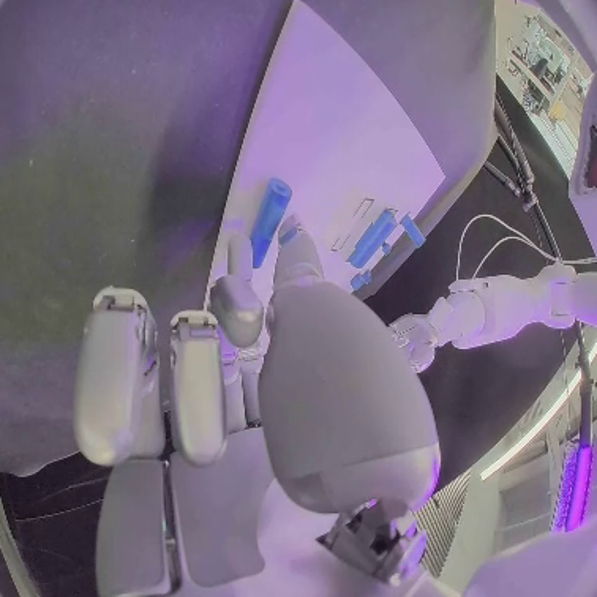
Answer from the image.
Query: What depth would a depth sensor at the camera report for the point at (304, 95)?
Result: 8.4 centimeters.
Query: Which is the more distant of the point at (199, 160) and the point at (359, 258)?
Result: The point at (359, 258).
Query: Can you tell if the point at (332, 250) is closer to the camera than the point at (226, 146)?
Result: No.
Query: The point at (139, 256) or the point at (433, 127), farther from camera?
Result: The point at (433, 127).
